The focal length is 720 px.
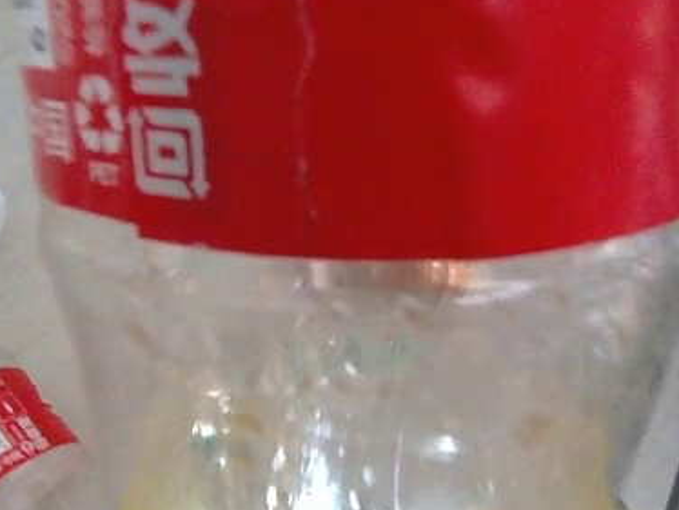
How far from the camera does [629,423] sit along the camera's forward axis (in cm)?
45.1

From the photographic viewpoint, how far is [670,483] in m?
0.435

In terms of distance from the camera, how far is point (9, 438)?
288 millimetres

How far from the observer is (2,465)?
0.281m

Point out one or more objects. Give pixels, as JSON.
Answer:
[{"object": "red-labelled bottle", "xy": [380, 135]}]

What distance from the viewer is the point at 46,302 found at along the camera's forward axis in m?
0.390

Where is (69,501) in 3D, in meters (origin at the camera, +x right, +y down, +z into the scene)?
(-0.129, 0.119, 0.336)

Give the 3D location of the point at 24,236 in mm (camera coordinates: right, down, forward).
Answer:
(-179, -10, 408)

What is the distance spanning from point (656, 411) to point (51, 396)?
1.225ft

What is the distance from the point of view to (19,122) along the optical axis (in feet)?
1.476

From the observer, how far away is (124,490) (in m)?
0.346

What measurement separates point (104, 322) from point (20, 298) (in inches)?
1.82

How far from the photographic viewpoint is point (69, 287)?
399 millimetres
